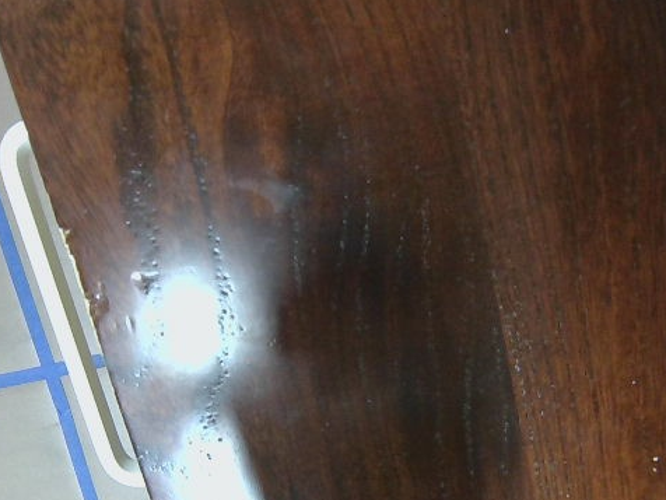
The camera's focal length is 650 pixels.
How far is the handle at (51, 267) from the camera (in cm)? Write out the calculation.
Real size ≈ 16.1 cm
Edges: (6, 134), (124, 484)
Size in the image = sqrt((124 - 6)^2 + (484 - 134)^2) = 369 px
Distance from the camera = focal length * real size / size in the image = 650 * 16.1 / 369 = 28.4 cm
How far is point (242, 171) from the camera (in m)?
0.226
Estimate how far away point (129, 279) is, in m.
0.234
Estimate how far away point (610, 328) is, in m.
0.243
